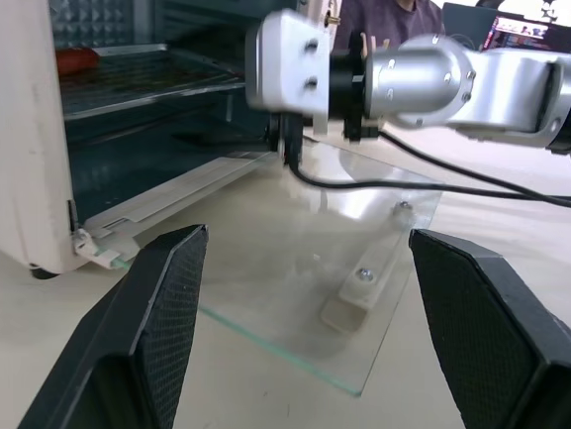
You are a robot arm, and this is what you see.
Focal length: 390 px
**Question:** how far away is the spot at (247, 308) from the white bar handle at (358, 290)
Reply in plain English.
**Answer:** About 2.9 in, straight-line.

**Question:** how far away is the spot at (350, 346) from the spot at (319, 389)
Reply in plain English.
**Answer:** About 1.4 in, straight-line.

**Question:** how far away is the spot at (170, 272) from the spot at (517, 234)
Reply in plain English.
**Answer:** About 13.6 in, straight-line.

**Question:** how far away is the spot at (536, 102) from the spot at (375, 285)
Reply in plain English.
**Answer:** About 6.3 in, straight-line.

